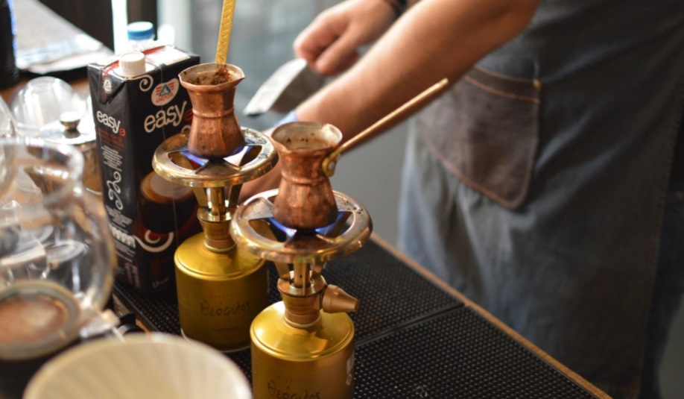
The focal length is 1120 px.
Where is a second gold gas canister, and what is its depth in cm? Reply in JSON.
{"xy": [218, 293], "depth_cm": 101.6}
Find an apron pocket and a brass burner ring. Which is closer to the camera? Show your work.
Apron pocket: at (486, 133), depth ≈ 162.8 cm
Brass burner ring: at (300, 240), depth ≈ 89.7 cm
Compare the depths: 89.7 < 162.8
Closer: brass burner ring
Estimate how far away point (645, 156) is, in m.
1.487
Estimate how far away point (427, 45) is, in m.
1.282
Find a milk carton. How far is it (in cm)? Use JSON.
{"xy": [128, 162], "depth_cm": 107.6}
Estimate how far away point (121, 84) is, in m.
1.038
